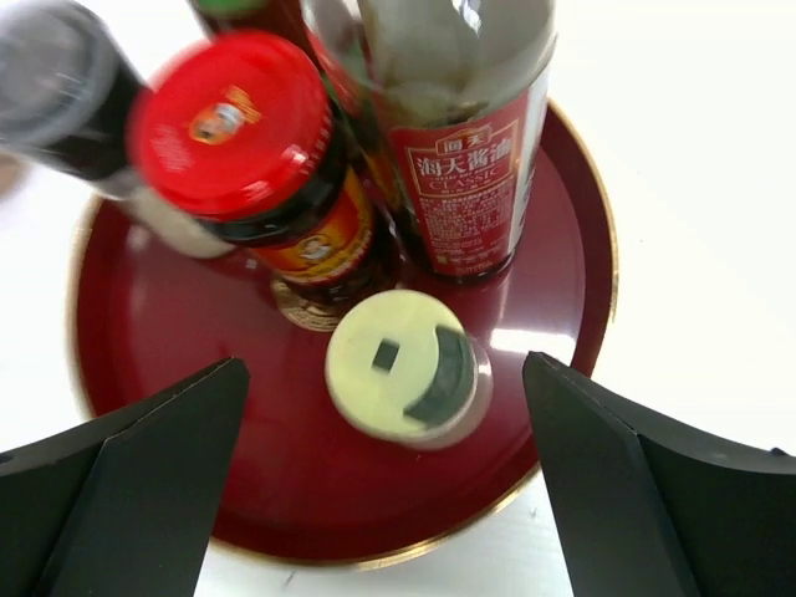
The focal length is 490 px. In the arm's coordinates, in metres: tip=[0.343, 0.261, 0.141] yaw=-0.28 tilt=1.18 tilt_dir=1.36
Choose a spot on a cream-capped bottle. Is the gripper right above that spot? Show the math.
Cream-capped bottle: at (404, 367)
Going straight down, the gripper lands at: (387, 369)
Offset right in the picture ~ 0.005 m
Offset up in the picture ~ -0.001 m
Picture right, in the arm's axes = (cos(yaw), sin(yaw)) = (cos(-0.28), sin(-0.28)) = (0.961, -0.276)
Picture up, in the arm's axes = (-sin(yaw), cos(yaw)) = (0.276, 0.961)
Move = offset right * picture right + offset up * picture up = 0.005 * (0.961, -0.276) + (-0.001) * (0.276, 0.961) = (0.005, -0.002) m
Goal = tip + move = (0.343, 0.261) + (0.005, -0.002) = (0.348, 0.259) m
Length of the move = sqrt(0.005**2 + (-0.002)**2) = 0.005 m
Lined up (within 0.02 m)? 0.005 < 0.02, so yes
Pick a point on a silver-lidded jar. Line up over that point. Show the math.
Silver-lidded jar: at (50, 76)
Going straight down, the gripper lands at: (387, 369)
Offset right in the picture ~ -0.118 m
Offset up in the picture ~ 0.106 m
Picture right, in the arm's axes = (cos(yaw), sin(yaw)) = (cos(-0.28), sin(-0.28)) = (0.961, -0.276)
Picture up, in the arm's axes = (-sin(yaw), cos(yaw)) = (0.276, 0.961)
Move = offset right * picture right + offset up * picture up = -0.118 * (0.961, -0.276) + 0.106 * (0.276, 0.961) = (-0.084, 0.134) m
Goal = tip + move = (0.343, 0.261) + (-0.084, 0.134) = (0.259, 0.395) m
Length of the move = sqrt((-0.084)**2 + 0.134**2) = 0.158 m
Lined up before moving (within 0.02 m)? 0.158 >= 0.02, so no
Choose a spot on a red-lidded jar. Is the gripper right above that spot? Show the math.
Red-lidded jar: at (236, 123)
Going straight down, the gripper lands at: (387, 369)
Offset right in the picture ~ -0.042 m
Offset up in the picture ~ 0.073 m
Picture right, in the arm's axes = (cos(yaw), sin(yaw)) = (cos(-0.28), sin(-0.28)) = (0.961, -0.276)
Picture up, in the arm's axes = (-sin(yaw), cos(yaw)) = (0.276, 0.961)
Move = offset right * picture right + offset up * picture up = -0.042 * (0.961, -0.276) + 0.073 * (0.276, 0.961) = (-0.020, 0.082) m
Goal = tip + move = (0.343, 0.261) + (-0.020, 0.082) = (0.323, 0.343) m
Length of the move = sqrt((-0.020)**2 + 0.082**2) = 0.084 m
Lined up (within 0.02 m)? 0.084 >= 0.02, so no
